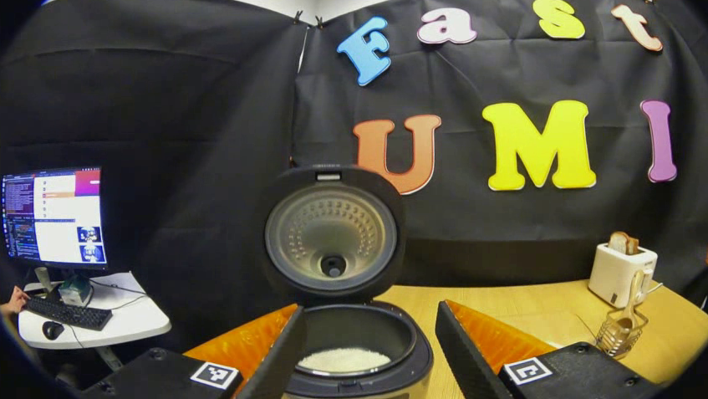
Input: How far does the rice cooker located at 359,386 lie from the point of view of this shot? Use a full sentence.
Output: The range from the camera to the rice cooker located at 359,386 is 19.7 centimetres.
Input: The point at 287,43 — depth? Use a full sentence.
Output: The point at 287,43 sits 96.9 centimetres from the camera.
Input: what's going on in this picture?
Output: a gripper with orange fingers is in front of an open rice cooker on a wooden table, with colorful letters on a black backdrop and a computer off to the left.
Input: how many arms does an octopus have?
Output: eight
Input: I'd like the distance from the camera to the point at 349,350. Use a full sentence.
Output: Seen from the camera, the point at 349,350 lies at a depth of 36.5 centimetres.
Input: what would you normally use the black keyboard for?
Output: typing on a computer
Input: What's the spatial distance between the point at 287,43 and the rice cooker located at 359,386? Use a full sentence.
Output: The point at 287,43 and the rice cooker located at 359,386 are 128.9 centimetres apart.
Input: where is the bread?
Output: it's in the white toaster.
